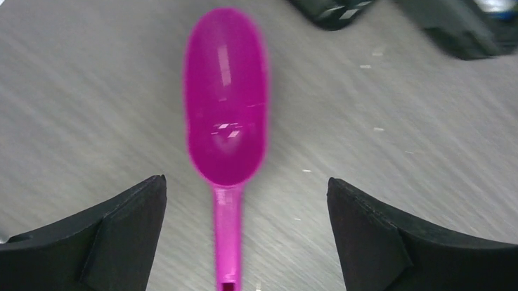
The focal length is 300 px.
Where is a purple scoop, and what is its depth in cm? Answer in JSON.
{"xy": [227, 71], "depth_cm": 20.1}
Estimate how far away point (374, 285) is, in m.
0.095
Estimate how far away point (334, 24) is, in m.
0.235
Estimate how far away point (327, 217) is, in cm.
27.8
